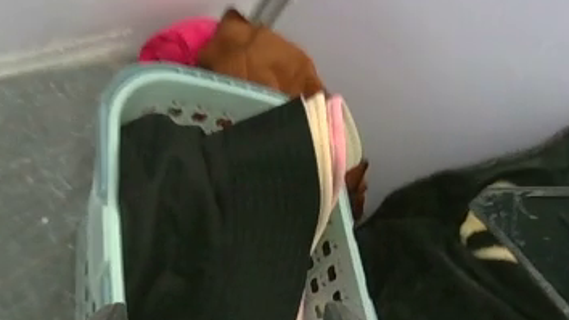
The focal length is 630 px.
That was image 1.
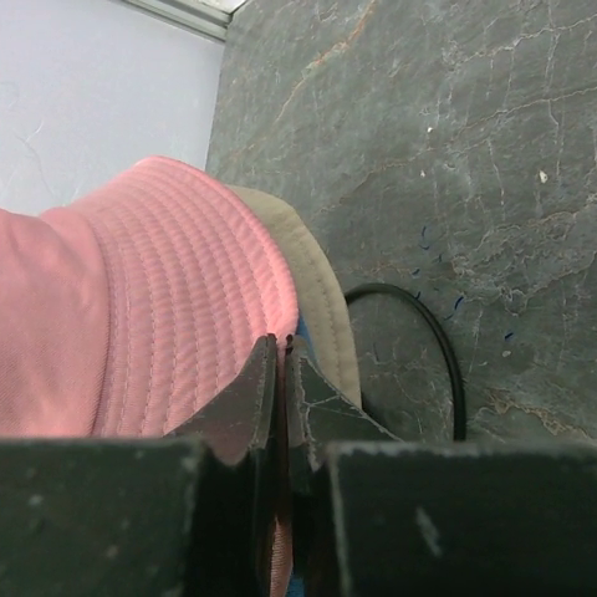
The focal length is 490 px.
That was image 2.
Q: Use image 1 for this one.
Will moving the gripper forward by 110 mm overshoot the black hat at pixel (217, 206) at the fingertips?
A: No
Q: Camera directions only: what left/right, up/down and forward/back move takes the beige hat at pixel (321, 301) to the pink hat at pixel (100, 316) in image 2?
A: Left 75 mm / down 5 mm / back 21 mm
